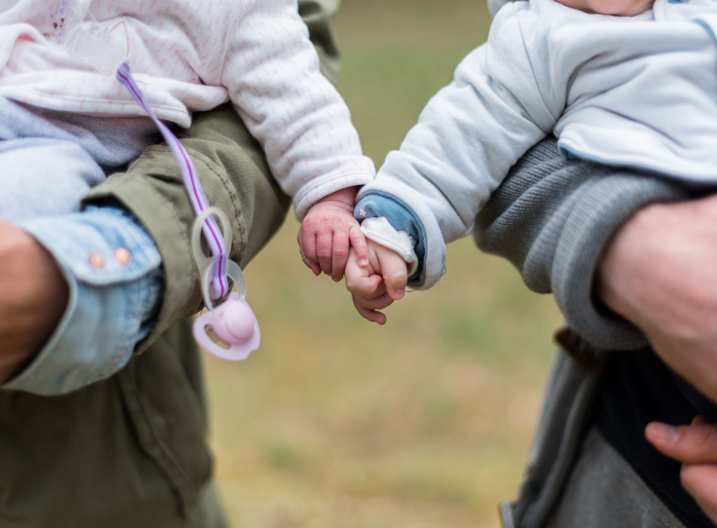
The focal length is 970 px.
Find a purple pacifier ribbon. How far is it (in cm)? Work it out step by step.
Position in the image: (190, 187)
Edges: (125, 62), (226, 292)
Apparent size = √((226 - 125)² + (292 - 62)²) = 251 px
True size ≈ 14.9 cm
Depth = focal length · true size / apparent size = 970 · 14.9 / 251 = 57.6 cm
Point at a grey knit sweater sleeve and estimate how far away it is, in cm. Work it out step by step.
Position in the image: (569, 232)
Edges: (538, 144), (609, 348)
Apparent size = √((609 - 538)² + (348 - 144)²) = 216 px
True size ≈ 12.6 cm
Depth = focal length · true size / apparent size = 970 · 12.6 / 216 = 56.6 cm
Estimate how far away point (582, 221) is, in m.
0.542
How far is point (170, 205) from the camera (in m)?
0.553
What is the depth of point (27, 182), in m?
0.580
